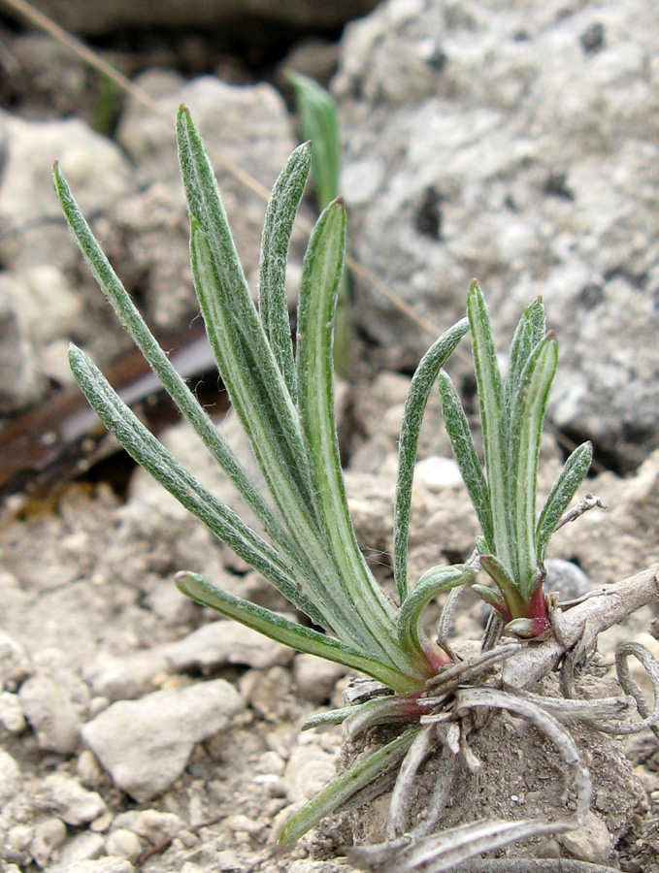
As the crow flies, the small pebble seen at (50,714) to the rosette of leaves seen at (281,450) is 5 centimetres.
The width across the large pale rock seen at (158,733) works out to 1 centimetre.
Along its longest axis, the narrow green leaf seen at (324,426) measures 4 centimetres.
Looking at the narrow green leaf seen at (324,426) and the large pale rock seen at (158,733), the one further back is the large pale rock.
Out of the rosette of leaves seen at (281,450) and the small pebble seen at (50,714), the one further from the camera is the small pebble.
